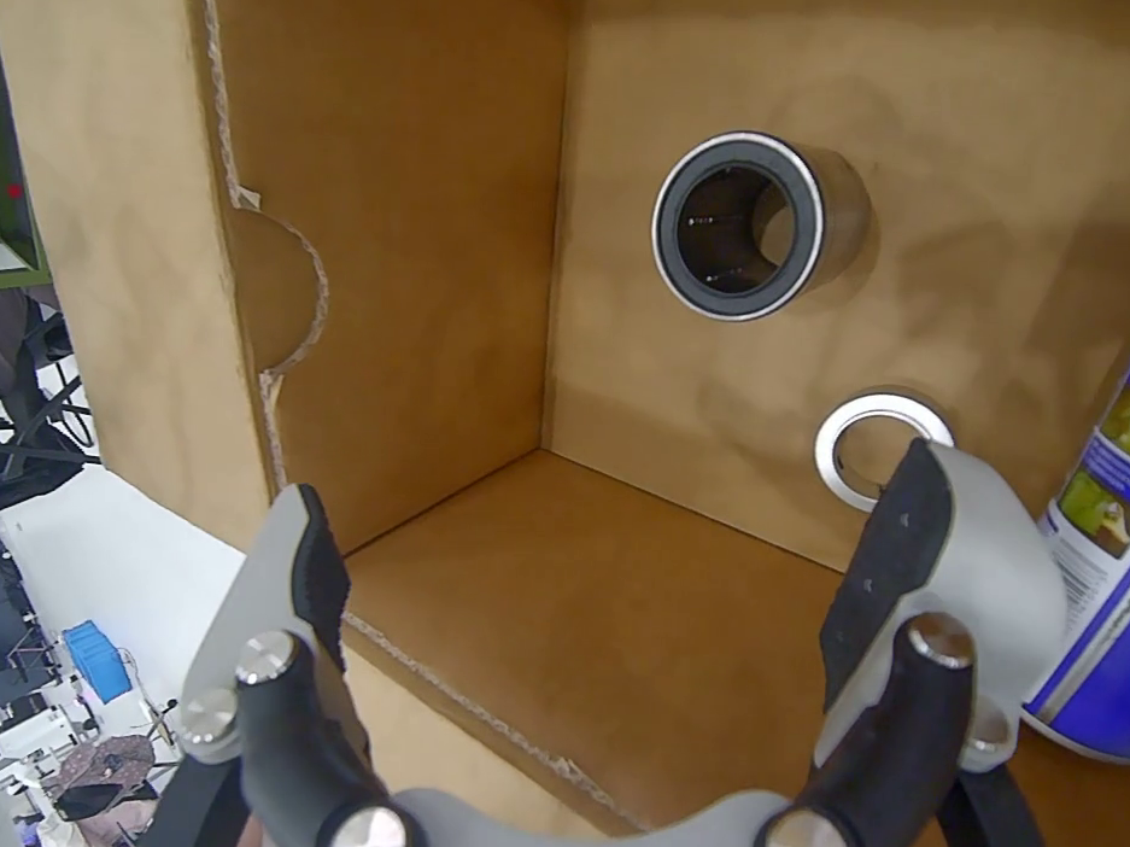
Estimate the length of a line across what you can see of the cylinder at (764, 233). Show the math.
Physical size ≈ 5.0 cm
Endpoints: (708, 140), (800, 293)
Size in the image = √((800 - 708)² + (293 - 140)²) = 179 px
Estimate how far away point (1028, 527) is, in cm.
8.0
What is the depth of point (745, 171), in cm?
16.9
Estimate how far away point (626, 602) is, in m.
0.232
